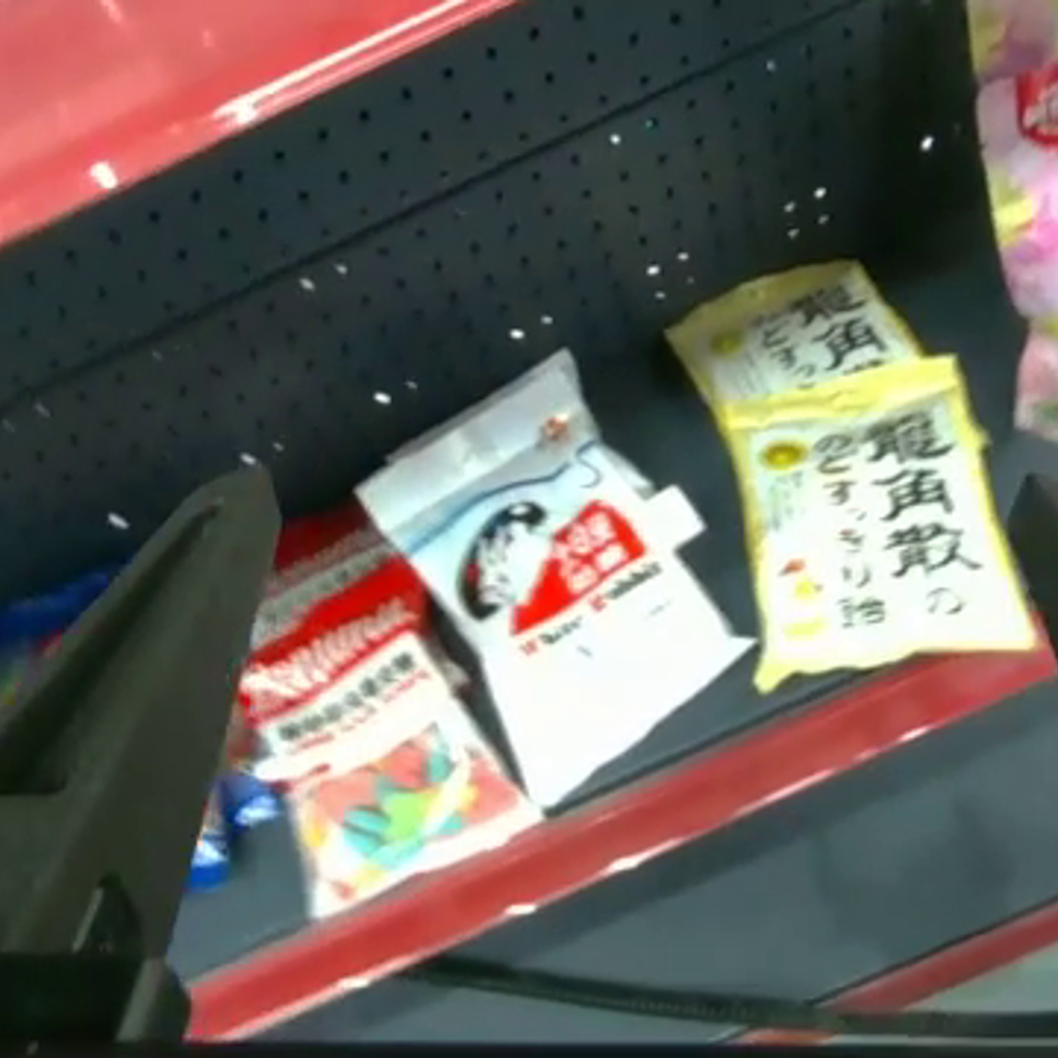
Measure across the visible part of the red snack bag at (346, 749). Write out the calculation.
Physical span: about 10.4 cm
Endpoints: (280, 783), (453, 695)
Apparent span = sqrt((453 - 280)^2 + (783 - 695)^2) = 194 px
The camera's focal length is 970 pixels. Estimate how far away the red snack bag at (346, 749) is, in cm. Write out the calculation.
Distance from the camera = focal length * physical span / apparent span = 970 * 10.4 / 194 = 52.0 cm
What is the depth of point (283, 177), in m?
0.506
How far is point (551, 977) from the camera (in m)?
0.821
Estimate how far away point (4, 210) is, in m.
0.177
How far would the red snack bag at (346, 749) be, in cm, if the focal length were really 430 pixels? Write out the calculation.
Distance from the camera = focal length * physical span / apparent span = 430 * 10.4 / 194 = 23.1 cm
